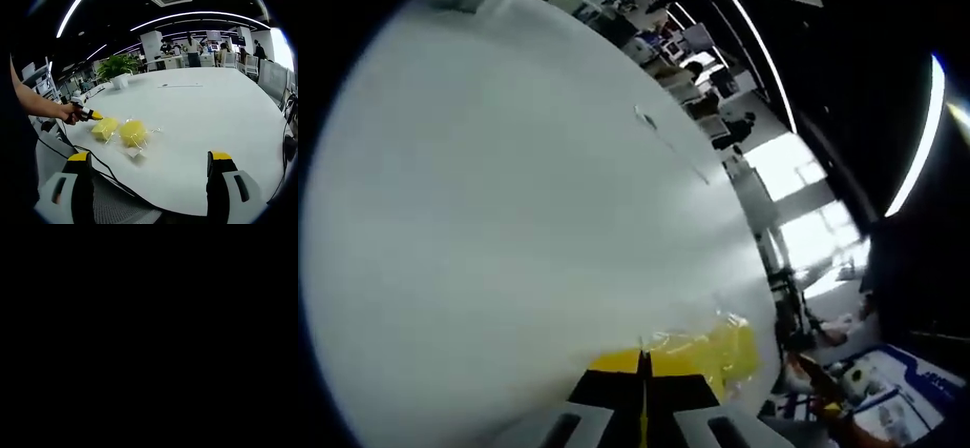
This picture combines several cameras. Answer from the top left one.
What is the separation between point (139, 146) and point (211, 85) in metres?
0.501

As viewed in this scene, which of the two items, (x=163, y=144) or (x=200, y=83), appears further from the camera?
(x=200, y=83)

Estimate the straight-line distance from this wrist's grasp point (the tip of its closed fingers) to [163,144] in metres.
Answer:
0.131

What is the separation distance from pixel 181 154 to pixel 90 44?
17.506 feet

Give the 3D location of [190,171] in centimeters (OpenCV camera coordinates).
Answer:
(8.6, 12.9, 16.4)

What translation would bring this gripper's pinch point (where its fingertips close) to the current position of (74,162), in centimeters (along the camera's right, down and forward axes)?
(-8.3, -0.5, -6.5)

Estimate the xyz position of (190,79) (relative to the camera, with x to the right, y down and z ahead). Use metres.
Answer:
(0.283, -0.208, 0.618)

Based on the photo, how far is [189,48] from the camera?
2.130 meters

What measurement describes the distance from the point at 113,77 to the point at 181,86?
0.582 meters

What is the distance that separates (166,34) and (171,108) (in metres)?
6.647

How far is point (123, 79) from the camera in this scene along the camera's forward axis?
83.9 centimetres

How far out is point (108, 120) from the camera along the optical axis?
0.364 m

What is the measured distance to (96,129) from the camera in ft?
1.090

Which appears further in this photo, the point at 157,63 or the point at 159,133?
the point at 157,63

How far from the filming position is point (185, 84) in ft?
1.849

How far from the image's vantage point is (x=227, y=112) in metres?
0.266

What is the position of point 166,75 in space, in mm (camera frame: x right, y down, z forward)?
(156, -311, 849)

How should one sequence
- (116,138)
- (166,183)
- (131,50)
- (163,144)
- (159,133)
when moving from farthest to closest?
(131,50), (116,138), (159,133), (163,144), (166,183)

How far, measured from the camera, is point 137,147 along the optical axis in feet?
0.827

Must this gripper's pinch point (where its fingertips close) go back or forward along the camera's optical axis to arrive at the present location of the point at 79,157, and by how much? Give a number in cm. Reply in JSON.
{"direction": "back", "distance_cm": 5.5}

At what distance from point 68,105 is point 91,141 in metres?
0.188

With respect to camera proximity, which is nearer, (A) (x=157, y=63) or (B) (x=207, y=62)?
(B) (x=207, y=62)

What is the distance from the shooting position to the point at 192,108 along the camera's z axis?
1.150ft

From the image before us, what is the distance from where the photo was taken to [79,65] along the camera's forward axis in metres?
4.563

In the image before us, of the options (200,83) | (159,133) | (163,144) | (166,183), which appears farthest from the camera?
(200,83)

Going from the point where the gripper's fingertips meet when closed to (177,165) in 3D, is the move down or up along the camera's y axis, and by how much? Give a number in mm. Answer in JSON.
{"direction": "down", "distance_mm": 69}

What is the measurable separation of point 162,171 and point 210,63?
10.607 ft
